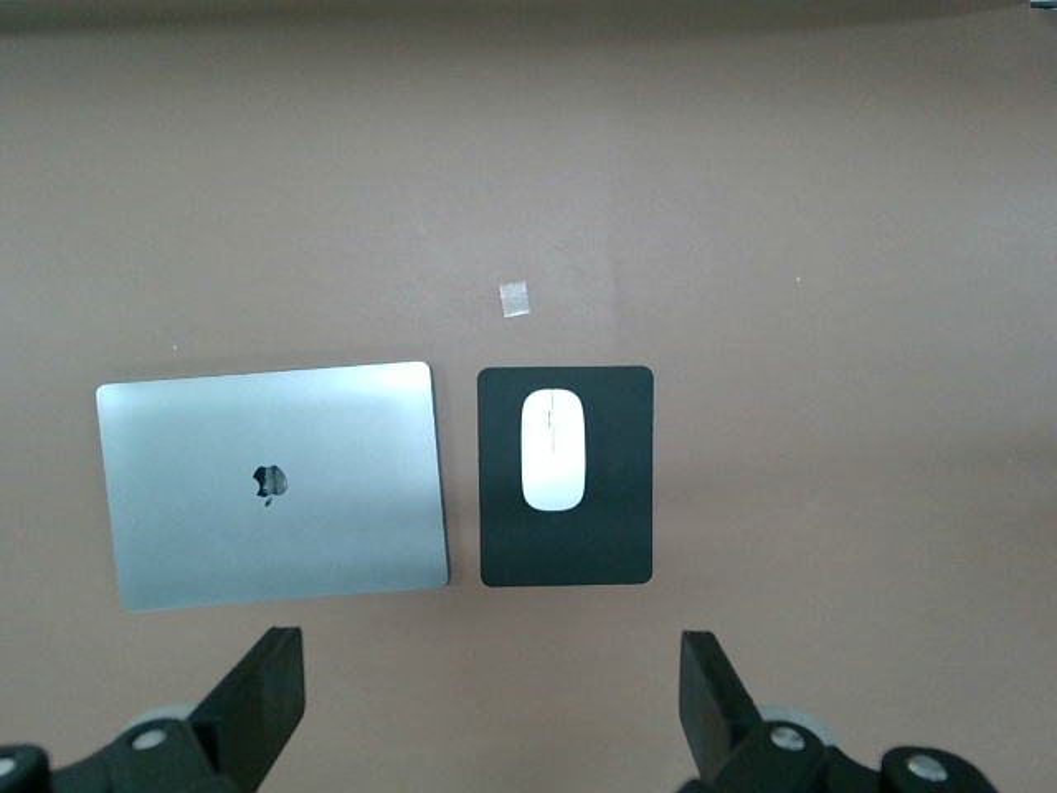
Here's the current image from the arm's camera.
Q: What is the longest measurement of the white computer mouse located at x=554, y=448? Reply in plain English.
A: 115 mm.
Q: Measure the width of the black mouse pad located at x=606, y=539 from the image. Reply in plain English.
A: That'd be about 162 mm.
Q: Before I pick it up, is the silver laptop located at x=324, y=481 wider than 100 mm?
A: Yes
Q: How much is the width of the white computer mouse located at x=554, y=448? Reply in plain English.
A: Somewhere near 59 mm.
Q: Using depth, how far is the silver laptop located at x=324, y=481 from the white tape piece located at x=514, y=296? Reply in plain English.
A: Roughly 244 mm in a straight line.
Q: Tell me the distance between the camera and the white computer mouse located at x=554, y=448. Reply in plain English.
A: Around 600 mm.
